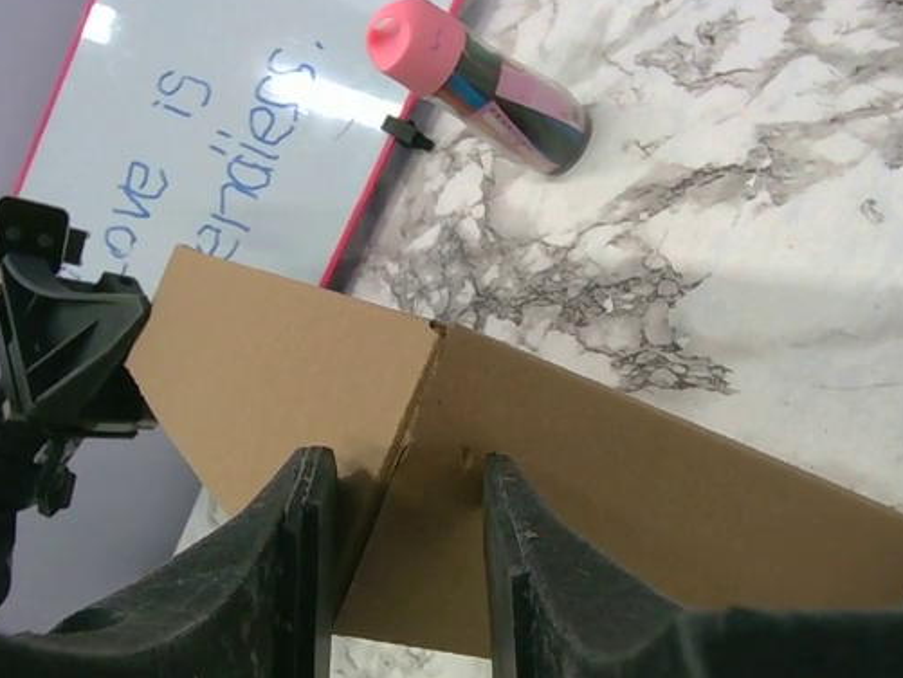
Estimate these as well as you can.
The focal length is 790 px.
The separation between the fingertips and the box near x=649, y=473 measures 2.0 in.
